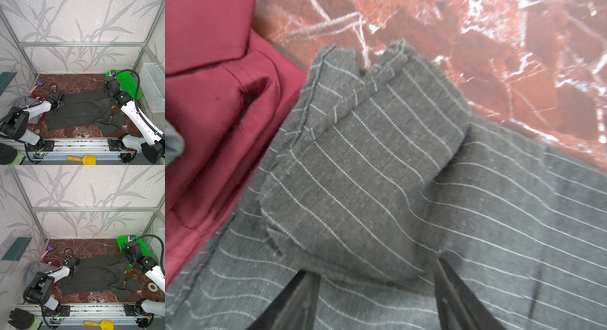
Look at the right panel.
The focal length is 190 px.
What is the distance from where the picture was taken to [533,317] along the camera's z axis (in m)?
0.12

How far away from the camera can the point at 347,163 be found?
0.09 metres

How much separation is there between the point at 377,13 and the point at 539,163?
0.16 m

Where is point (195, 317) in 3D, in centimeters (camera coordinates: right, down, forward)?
(-10.5, 7.9, 9.7)

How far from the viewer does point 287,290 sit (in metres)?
0.07

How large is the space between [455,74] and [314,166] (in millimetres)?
129

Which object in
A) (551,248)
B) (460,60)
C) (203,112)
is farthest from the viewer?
(460,60)

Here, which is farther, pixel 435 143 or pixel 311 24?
pixel 311 24

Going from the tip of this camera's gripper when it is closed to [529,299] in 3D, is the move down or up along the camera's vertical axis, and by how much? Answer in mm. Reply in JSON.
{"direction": "down", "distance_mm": 29}

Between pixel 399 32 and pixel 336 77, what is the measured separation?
0.08 meters

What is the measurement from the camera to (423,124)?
105 millimetres

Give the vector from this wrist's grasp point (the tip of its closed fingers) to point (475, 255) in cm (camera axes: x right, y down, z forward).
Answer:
(5.6, -0.2, 1.4)

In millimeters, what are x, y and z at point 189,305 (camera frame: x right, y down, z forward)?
(-109, 73, 98)

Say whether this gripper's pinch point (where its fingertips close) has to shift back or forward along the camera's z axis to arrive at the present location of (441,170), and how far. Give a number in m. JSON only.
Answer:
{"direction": "forward", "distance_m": 0.020}

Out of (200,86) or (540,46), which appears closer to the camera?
(200,86)

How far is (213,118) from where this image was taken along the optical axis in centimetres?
9.5

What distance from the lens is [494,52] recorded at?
15.7cm

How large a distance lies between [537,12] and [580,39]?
0.04m

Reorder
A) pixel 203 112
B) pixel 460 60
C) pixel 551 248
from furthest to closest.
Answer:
1. pixel 460 60
2. pixel 551 248
3. pixel 203 112

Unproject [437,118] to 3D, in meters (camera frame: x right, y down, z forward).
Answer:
(0.029, -0.025, 0.108)

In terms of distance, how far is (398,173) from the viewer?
9.9 centimetres

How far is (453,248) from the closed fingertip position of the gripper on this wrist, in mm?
45

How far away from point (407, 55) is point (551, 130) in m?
0.14

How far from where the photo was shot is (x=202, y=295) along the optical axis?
98 mm

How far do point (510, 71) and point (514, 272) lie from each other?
0.463 feet

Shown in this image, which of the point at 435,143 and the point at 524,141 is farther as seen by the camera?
the point at 524,141

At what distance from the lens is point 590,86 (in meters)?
0.17
